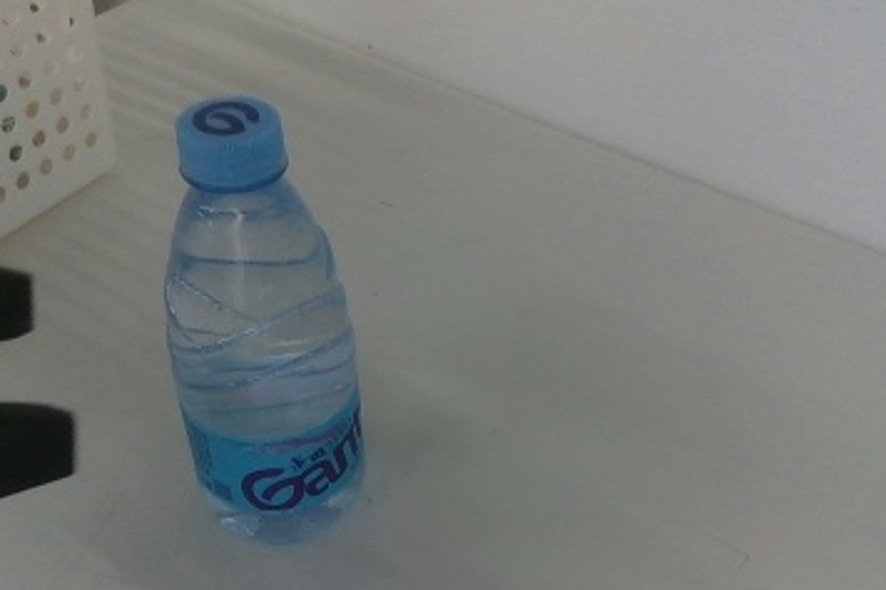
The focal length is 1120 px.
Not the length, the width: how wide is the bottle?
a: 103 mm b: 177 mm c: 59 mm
c
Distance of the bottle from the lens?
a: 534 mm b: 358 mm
b
